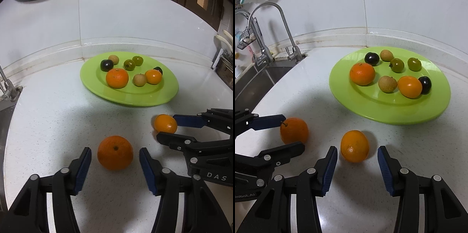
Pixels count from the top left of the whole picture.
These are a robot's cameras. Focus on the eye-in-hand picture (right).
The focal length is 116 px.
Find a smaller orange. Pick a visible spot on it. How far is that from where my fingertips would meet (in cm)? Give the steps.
Where the fingertips would meet: at (358, 149), depth ≈ 12.9 cm
Smaller orange: at (355, 146), depth ≈ 11.0 cm
Ahead = object depth − fingertip depth = 11.0 − 12.9 = -1.9 cm
Right of the fingertips ≈ -0.3 cm
Down from the fingertips ≈ -0.9 cm
Straight-line distance = √(ahead² + right² + down²) = √((-1.9)² + (-0.3)² + (-0.9)²) = 2.1 cm
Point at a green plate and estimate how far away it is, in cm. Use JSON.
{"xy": [393, 117], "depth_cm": 13.4}
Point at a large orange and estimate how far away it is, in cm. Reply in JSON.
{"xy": [294, 130], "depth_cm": 12.3}
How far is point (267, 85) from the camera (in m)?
0.280
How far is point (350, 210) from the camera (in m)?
0.094
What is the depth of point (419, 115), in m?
0.132
